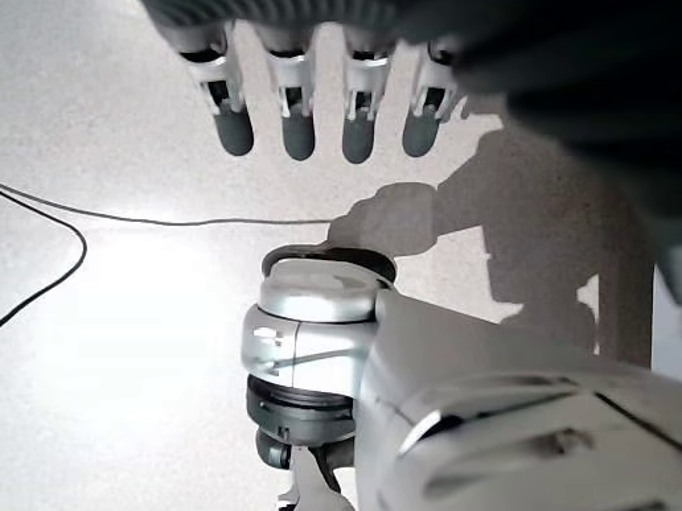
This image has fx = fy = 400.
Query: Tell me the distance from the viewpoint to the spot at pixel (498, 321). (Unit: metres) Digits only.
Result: 0.670
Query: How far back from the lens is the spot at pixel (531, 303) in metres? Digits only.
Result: 0.681
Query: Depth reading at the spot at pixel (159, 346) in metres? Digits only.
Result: 0.580
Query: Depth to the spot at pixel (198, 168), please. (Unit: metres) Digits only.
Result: 0.616
